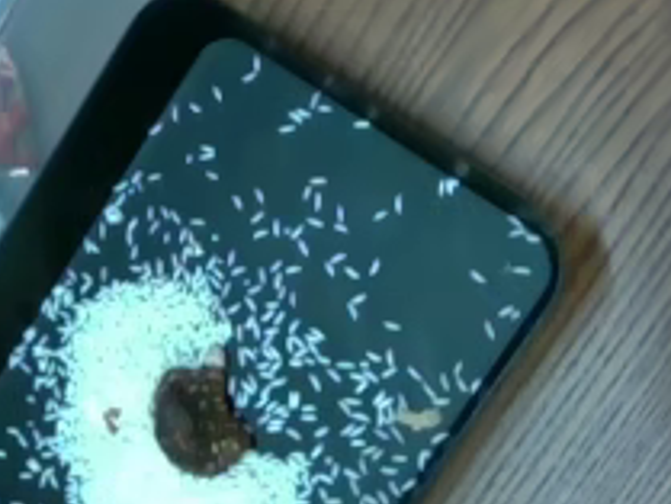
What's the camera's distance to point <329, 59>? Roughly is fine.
About 41cm.
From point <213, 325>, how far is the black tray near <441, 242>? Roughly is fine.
They're about 10cm apart.
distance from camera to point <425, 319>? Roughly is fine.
Somewhere near 39cm.
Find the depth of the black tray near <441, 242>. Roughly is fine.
It's 39cm away.
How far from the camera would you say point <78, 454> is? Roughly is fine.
Approximately 43cm.
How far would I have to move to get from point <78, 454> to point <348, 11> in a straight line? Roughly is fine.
I'd say 21cm.
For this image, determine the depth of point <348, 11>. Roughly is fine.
The camera is 41cm from point <348, 11>.
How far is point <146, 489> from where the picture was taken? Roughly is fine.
It's 42cm away.
